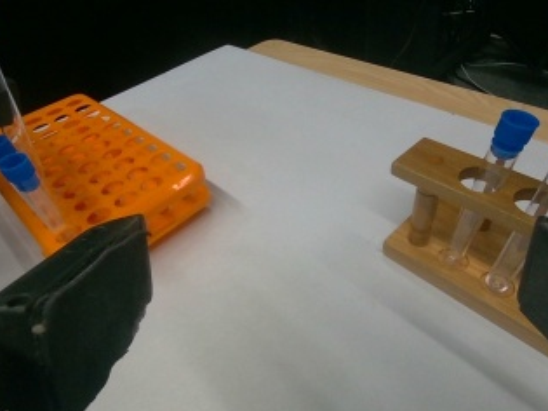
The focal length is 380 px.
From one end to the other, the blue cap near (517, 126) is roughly 2 cm.
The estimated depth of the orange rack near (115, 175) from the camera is 31 cm.
